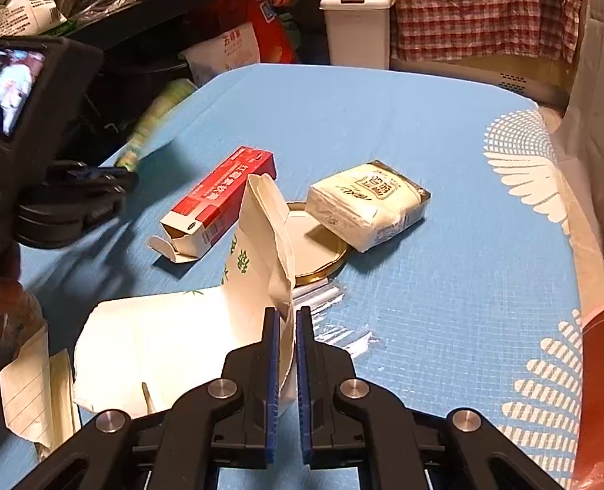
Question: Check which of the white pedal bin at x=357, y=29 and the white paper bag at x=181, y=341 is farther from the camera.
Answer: the white pedal bin

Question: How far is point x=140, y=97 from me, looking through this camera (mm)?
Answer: around 573 mm

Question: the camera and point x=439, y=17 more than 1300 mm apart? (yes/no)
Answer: no

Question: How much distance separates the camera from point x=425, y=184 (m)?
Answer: around 0.285 m

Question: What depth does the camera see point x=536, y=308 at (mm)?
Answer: around 191 mm

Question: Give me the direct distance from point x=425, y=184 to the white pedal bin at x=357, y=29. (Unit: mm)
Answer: around 803 mm

